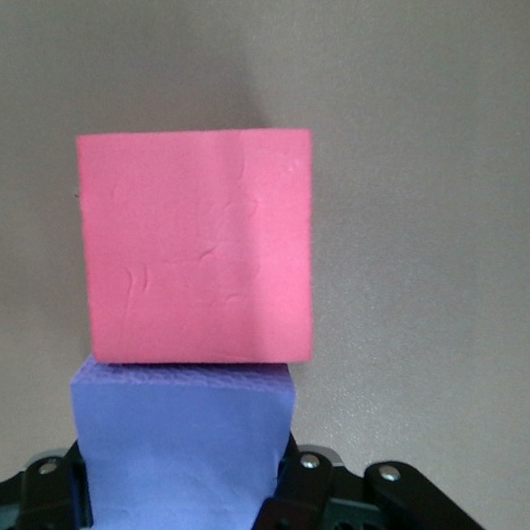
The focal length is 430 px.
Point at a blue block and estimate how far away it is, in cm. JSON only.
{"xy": [182, 442], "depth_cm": 11.4}
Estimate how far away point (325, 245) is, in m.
0.165
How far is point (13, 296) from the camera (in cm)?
17.7
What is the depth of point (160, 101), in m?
0.156
